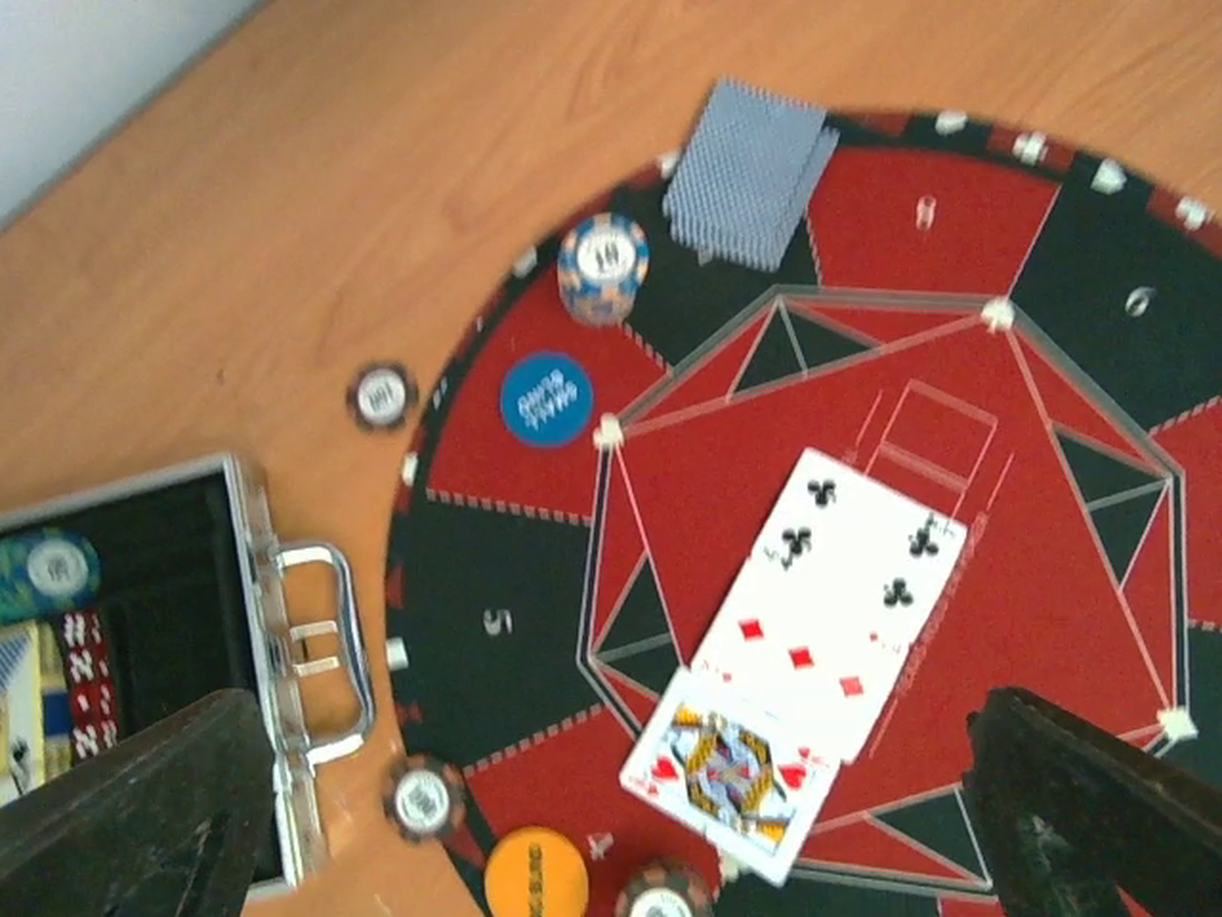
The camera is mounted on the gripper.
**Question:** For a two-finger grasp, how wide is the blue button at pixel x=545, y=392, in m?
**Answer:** 0.048

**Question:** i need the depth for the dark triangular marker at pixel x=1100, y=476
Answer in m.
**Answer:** 0.352

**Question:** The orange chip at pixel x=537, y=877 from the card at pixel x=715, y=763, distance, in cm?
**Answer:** 9.8

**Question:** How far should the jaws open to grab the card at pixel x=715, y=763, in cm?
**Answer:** 8.6

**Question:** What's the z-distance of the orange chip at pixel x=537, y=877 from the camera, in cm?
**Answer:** 34.5

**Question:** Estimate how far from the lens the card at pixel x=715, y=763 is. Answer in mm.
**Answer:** 347

